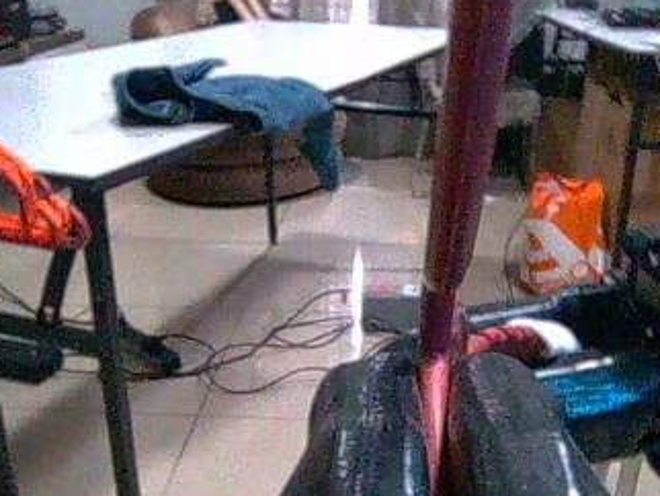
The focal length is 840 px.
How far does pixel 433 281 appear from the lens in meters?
0.09

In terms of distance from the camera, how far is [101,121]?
1.07 metres

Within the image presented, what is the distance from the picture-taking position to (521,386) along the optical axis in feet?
0.27

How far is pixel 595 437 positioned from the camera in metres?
0.17

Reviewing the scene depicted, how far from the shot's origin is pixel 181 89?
1076 mm

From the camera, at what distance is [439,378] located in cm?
8.4

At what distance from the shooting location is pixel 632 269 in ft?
0.64

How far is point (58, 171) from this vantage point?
3.085ft
